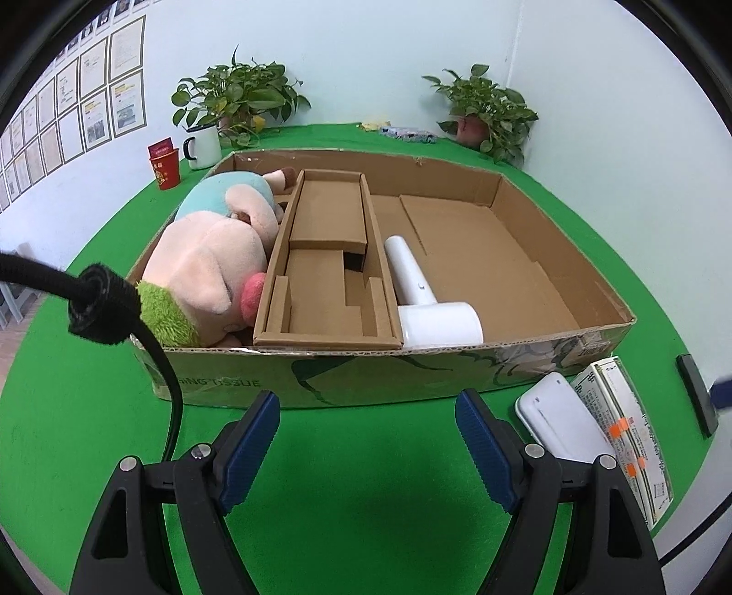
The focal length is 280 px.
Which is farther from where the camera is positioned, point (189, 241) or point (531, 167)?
point (531, 167)

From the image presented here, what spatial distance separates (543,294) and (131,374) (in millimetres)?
449

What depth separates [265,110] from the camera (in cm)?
83.2

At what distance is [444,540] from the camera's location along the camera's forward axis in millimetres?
132

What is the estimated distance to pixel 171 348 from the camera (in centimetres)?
12.1

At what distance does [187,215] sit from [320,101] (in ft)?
3.588

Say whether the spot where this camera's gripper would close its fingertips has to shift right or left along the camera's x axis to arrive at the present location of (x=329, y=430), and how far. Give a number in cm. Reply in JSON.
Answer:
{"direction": "left", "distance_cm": 2.5}

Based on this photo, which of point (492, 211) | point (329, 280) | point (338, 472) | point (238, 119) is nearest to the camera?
point (338, 472)

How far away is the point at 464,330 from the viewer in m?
0.173

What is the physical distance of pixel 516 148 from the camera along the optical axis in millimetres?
816

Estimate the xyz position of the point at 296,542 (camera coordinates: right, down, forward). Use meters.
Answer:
(-0.042, 0.134, 0.125)

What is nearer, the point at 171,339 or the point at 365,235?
the point at 171,339

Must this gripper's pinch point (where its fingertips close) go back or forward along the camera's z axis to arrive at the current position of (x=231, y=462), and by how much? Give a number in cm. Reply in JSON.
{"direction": "back", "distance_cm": 6.4}

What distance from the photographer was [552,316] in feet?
0.902

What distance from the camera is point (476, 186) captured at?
1.377 feet

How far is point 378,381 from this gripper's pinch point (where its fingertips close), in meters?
0.035

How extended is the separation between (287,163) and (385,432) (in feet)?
1.250

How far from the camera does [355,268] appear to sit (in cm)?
26.9

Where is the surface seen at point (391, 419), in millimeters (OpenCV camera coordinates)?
(18, 71, 189)

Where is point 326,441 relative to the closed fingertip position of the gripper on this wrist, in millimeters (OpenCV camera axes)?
(-26, 47, 43)

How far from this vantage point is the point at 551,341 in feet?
0.529

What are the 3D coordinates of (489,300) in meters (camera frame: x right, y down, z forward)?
(0.131, -0.020, 0.280)

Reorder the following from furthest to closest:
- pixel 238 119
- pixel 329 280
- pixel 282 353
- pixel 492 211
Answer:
pixel 238 119 > pixel 492 211 > pixel 329 280 > pixel 282 353

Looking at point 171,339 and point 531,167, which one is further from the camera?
point 531,167

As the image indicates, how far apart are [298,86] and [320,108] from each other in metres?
0.142

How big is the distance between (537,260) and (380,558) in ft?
1.283

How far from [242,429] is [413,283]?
0.571 feet
